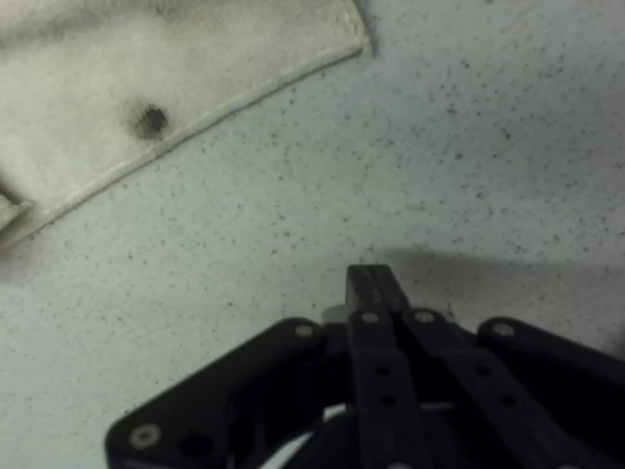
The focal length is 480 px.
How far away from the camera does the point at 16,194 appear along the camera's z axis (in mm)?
189

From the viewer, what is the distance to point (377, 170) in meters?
0.179

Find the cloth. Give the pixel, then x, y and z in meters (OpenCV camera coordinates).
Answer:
[75,111], at (-0.086, -0.045, 0.168)

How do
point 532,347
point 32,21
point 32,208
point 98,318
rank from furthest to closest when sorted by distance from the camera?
point 98,318 > point 32,208 > point 32,21 > point 532,347

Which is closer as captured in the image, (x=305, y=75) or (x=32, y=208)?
(x=305, y=75)

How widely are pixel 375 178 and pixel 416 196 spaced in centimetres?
1.7

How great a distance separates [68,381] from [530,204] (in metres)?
0.240

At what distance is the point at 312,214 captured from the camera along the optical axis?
0.189 meters

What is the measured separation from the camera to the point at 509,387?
3.75 inches

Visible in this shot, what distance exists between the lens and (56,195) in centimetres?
18.8

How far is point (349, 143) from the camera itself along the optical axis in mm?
174

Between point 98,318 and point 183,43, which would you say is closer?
point 183,43

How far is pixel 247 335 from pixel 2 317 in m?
0.122

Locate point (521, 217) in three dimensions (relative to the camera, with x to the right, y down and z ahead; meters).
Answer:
(0.079, -0.006, 0.188)

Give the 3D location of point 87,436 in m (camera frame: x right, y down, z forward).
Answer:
(-0.133, 0.120, 0.274)

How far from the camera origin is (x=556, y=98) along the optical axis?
0.165m

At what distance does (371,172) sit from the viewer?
0.179 metres

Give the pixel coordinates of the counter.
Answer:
(224, 222)

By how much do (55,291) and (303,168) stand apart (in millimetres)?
133
